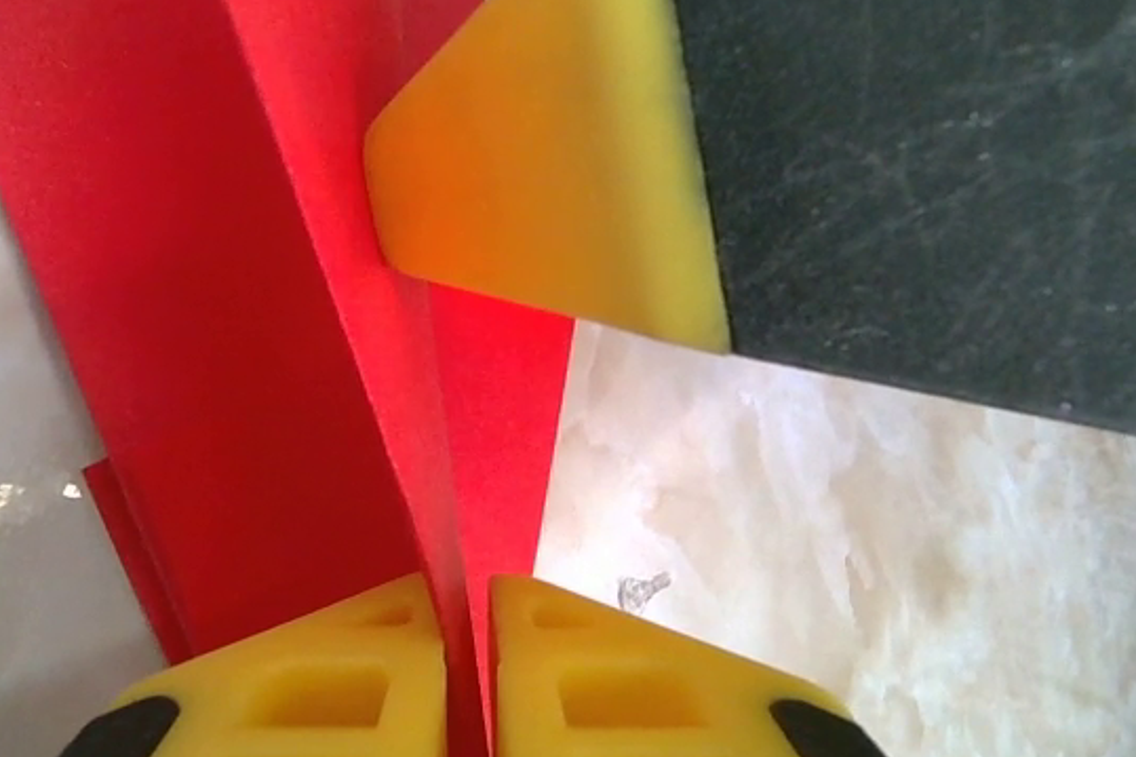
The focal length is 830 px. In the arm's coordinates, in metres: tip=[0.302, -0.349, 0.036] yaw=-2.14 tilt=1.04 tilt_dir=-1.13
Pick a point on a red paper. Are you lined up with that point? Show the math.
Red paper: at (268, 389)
Spot straight below the gripper: (368, 614)
Offset right in the picture ≈ -0.019 m
Offset up in the picture ≈ 0.026 m
Picture right, in the arm's axes = (cos(yaw), sin(yaw)) = (cos(-2.14), sin(-2.14)) = (-0.539, -0.842)
Picture up, in the arm's axes = (-sin(yaw), cos(yaw)) = (0.842, -0.539)
Move = offset right × picture right + offset up × picture up = -0.019 × (-0.539, -0.842) + 0.026 × (0.842, -0.539) = (0.032, 0.002) m
New position = tip + move = (0.302, -0.349) + (0.032, 0.002) = (0.334, -0.347) m
Length of the move = √(0.032² + 0.002²) = 0.032 m
Lined up (within 0.02 m)? 0.032 ≥ 0.02, so no
